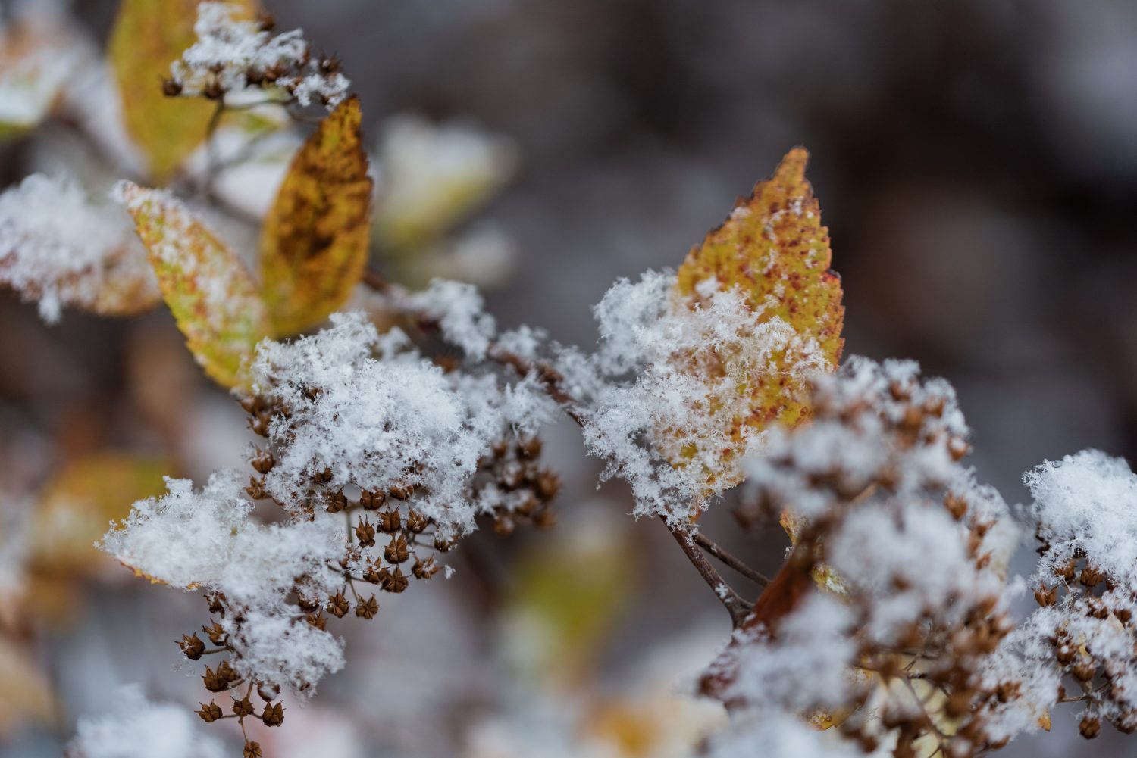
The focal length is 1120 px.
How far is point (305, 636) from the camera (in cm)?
12.5
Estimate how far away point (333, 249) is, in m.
0.141
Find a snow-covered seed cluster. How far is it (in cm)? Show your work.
Pixel: (339, 501)
Edge pixels: (182, 641), (534, 379)
Span in the image = √((534 − 182)² + (641 − 379)²) = 439 px
True span ≈ 5.0 cm
Depth = focal length × true span / span in the image = 1120 × 5.0 / 439 = 12.8 cm
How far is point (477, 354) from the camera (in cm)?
15.4
